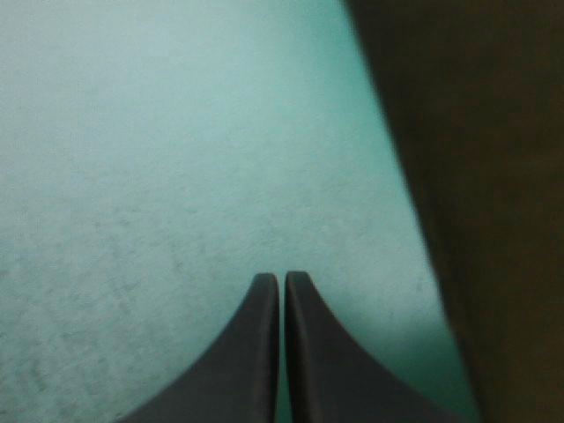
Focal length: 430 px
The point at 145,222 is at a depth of 0.37 m.
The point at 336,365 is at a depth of 0.07 m.
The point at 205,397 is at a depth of 0.06 m.
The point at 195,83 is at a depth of 0.45 m.
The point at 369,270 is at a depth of 0.42 m.
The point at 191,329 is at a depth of 0.34 m.
